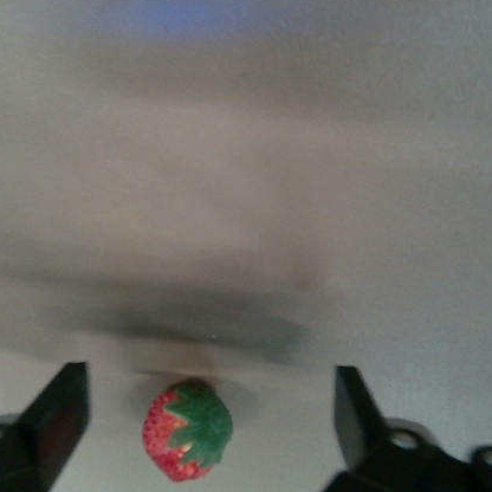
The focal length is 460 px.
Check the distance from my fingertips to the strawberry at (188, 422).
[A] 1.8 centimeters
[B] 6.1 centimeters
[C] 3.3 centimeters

A

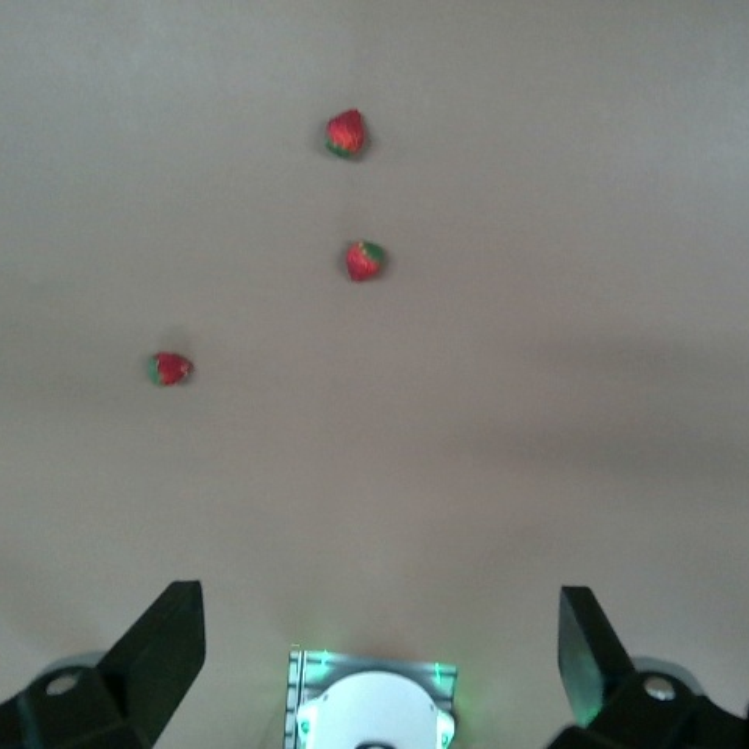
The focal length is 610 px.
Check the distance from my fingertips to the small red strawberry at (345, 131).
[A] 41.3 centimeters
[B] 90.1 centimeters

A

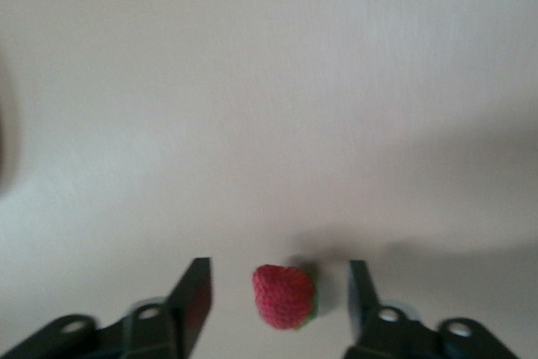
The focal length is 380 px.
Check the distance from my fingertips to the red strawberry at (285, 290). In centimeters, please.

0.8 centimeters.

